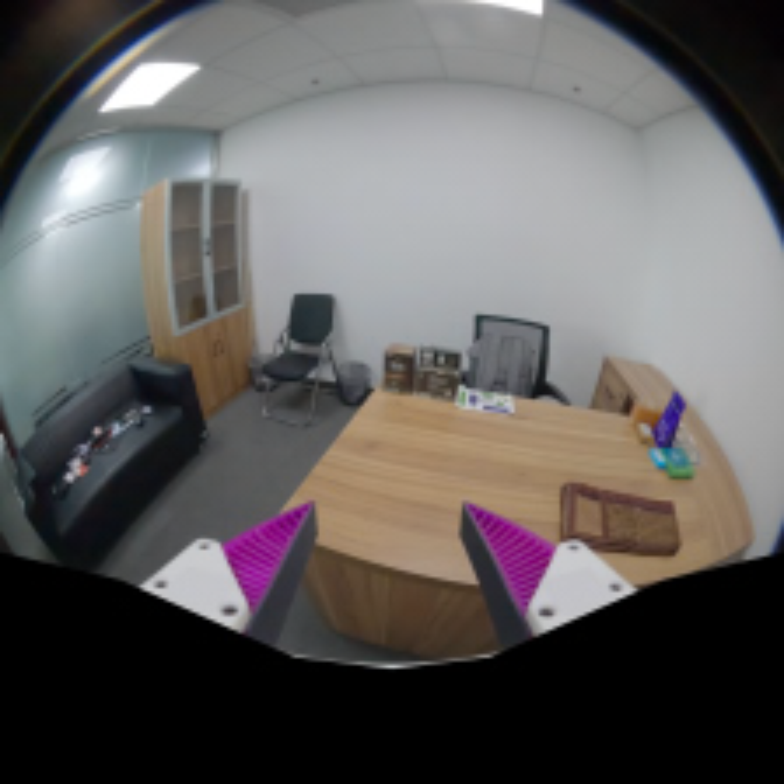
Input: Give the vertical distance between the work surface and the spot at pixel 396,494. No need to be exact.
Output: 0 centimetres
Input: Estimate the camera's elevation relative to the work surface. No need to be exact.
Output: 50 centimetres
